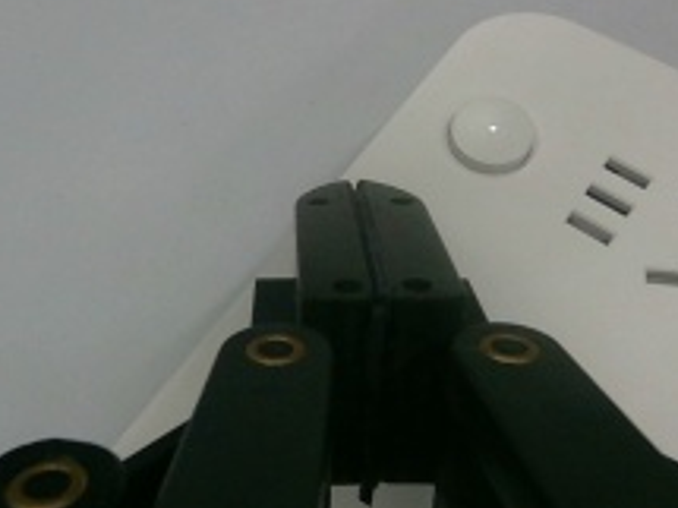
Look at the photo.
Q1. What's the depth to point (33,481)? Use centimeters.
A1. 6.0 centimeters

Q2. What's the depth to point (420,216)? Use centimeters.
A2. 10.3 centimeters

Q3. What's the depth to point (272,194)? Use centimeters.
A3. 15.6 centimeters

Q4. What's the depth to point (550,83)? Use centimeters.
A4. 12.8 centimeters

Q5. What's the depth to point (212,424)? Use centimeters.
A5. 6.3 centimeters

Q6. What's the depth to point (102,42)? Use centimeters.
A6. 17.9 centimeters

Q7. More than 6.1 centimeters between the camera and point (99,310)? Reply YES or NO.
A7. YES

Q8. Estimate the real-world distance between point (102,42) and point (99,310). Use centimeters.
A8. 7.7 centimeters

